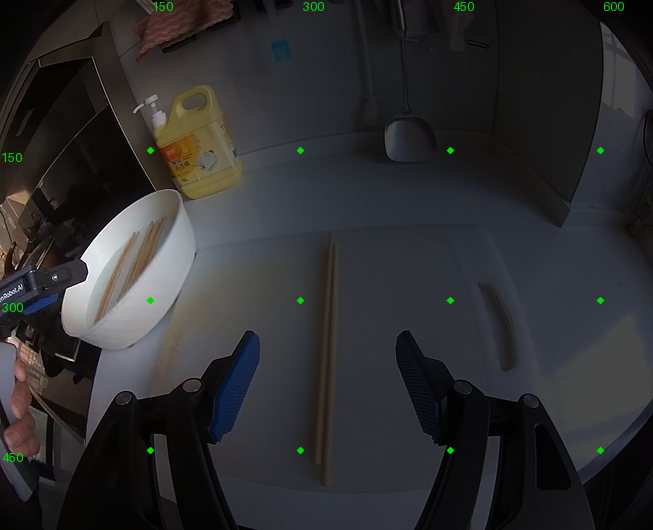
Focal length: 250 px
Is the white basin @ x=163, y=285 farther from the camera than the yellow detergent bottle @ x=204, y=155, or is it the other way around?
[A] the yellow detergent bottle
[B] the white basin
[A]

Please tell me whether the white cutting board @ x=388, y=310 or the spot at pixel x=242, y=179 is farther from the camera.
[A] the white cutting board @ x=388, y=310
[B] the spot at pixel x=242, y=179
[B]

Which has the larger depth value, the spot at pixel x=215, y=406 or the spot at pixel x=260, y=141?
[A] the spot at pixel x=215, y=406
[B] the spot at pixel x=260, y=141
[B]

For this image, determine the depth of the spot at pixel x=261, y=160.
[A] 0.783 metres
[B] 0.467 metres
[B]

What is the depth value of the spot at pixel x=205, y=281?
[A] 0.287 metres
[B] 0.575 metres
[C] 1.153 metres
[A]

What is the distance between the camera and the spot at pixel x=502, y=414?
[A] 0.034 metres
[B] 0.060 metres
[B]

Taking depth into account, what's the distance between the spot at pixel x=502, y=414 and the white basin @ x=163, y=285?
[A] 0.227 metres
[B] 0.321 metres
[B]

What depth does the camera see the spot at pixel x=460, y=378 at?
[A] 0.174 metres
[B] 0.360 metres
[A]

